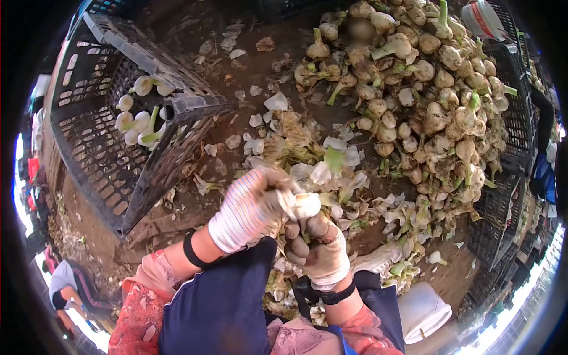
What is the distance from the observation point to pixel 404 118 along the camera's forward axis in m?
0.372

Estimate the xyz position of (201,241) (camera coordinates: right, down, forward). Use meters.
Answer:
(-0.136, 0.089, 0.237)

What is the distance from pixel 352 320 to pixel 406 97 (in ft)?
1.613

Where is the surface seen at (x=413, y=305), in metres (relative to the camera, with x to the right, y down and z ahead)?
(0.553, 0.561, 0.542)

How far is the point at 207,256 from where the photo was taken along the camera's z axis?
0.239 meters

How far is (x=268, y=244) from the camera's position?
1.153 feet

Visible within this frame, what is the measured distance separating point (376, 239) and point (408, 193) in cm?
18.6

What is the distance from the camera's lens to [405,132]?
36.3 cm

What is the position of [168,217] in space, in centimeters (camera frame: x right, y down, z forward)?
(-42.5, 12.1, 50.9)

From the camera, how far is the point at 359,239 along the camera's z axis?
0.541m

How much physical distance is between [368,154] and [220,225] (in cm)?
39.6

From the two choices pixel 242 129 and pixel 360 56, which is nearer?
pixel 360 56

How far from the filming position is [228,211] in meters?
0.228

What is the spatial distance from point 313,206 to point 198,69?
434mm

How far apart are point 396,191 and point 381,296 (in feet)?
1.042

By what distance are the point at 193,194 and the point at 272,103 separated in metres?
0.358

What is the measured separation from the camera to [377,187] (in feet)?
1.563

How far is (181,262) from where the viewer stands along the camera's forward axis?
0.236 metres

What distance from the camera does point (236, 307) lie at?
0.183 m
